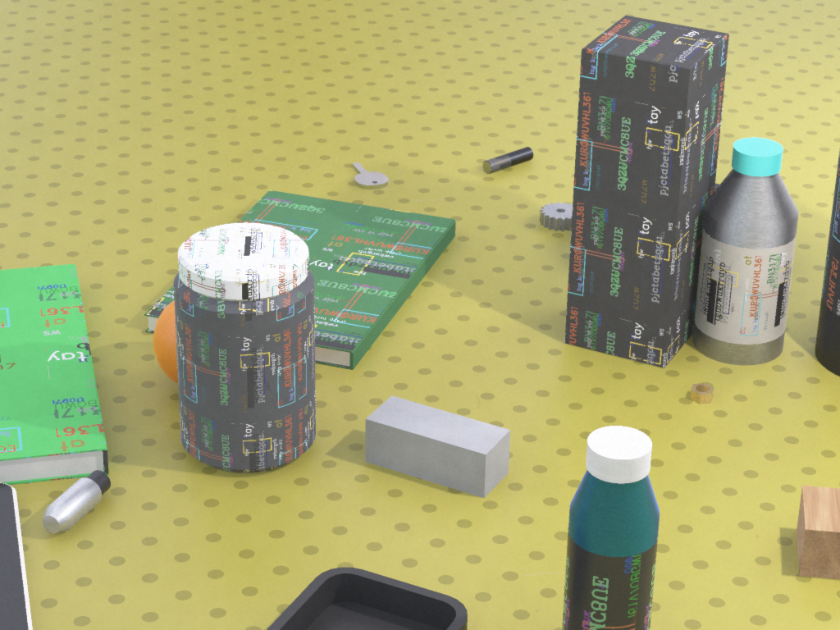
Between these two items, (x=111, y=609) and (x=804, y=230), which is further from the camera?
(x=804, y=230)

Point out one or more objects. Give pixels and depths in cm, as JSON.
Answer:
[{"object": "gear", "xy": [556, 216], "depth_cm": 141.5}, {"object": "key", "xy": [369, 178], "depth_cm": 148.5}]

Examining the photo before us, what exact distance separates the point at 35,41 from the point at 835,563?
972 mm

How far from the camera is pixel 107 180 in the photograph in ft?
4.862

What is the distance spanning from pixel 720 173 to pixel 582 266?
0.314 m

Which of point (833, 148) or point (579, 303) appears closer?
point (579, 303)

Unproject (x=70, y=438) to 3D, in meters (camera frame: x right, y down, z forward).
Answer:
(-0.197, 0.070, 1.122)

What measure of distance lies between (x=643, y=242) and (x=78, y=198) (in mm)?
458

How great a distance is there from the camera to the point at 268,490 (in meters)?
1.110

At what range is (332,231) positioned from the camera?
4.526ft

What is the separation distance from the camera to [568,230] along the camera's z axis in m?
1.417

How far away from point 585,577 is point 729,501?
19.2cm

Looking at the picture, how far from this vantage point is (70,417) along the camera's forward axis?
1.143 m

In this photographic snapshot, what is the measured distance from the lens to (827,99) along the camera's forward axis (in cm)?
165.3

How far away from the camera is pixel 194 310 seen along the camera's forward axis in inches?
42.52

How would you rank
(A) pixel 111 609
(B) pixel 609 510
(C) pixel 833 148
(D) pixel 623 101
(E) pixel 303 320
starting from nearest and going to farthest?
(B) pixel 609 510
(A) pixel 111 609
(E) pixel 303 320
(D) pixel 623 101
(C) pixel 833 148

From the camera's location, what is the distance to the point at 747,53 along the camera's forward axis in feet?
5.736

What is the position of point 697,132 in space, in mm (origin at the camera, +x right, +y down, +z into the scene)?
(166, -109, 1190)
